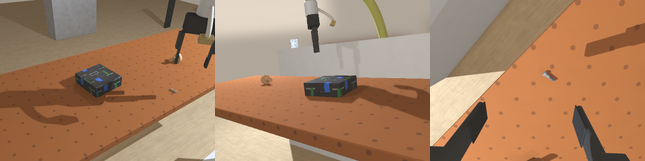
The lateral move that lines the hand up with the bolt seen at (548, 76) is 3 cm right.
